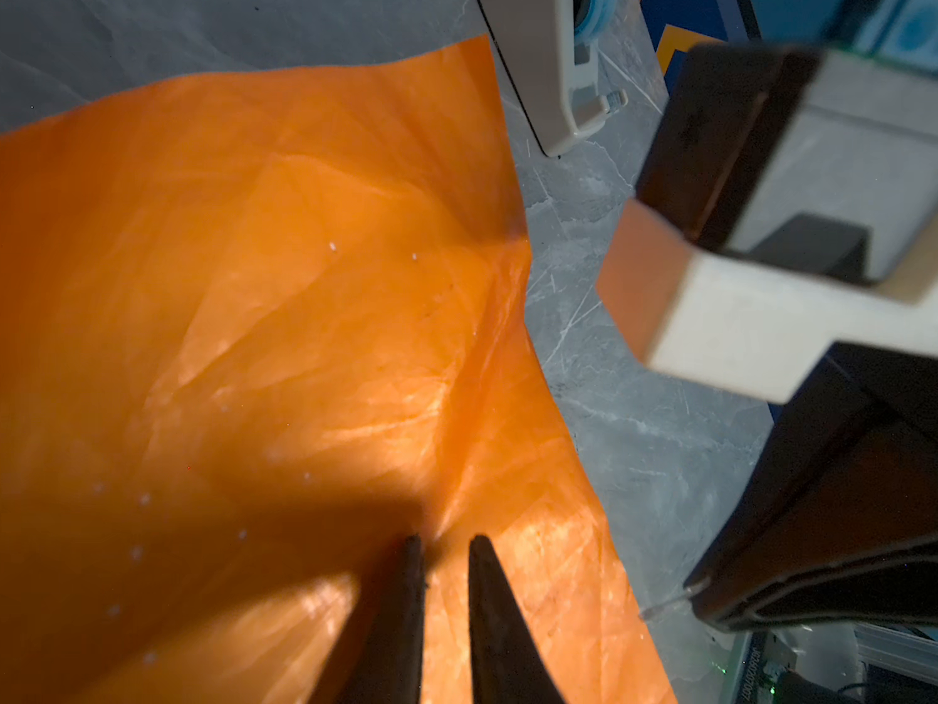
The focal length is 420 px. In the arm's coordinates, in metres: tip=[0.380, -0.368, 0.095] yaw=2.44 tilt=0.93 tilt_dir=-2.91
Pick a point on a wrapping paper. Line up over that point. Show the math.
Wrapping paper: pixel (201, 373)
Spot straight below the gripper: (450, 559)
Gap right in the picture ≈ -0.055 m
Gap up in the picture ≈ 0.035 m
Picture right, in the arm's axes = (cos(yaw), sin(yaw)) = (cos(2.44), sin(2.44)) = (-0.764, 0.645)
Picture up, in the arm's axes = (-sin(yaw), cos(yaw)) = (-0.645, -0.764)
Move = gap right × picture right + gap up × picture up = -0.055 × (-0.764, 0.645) + 0.035 × (-0.645, -0.764) = (0.019, -0.062) m
Target = tip + move = (0.380, -0.368) + (0.019, -0.062) = (0.399, -0.430) m
Length of the move = √(0.019² + (-0.062)²) = 0.065 m
Lined up to begin with (within 0.02 m)? 0.065 ≥ 0.02, so no
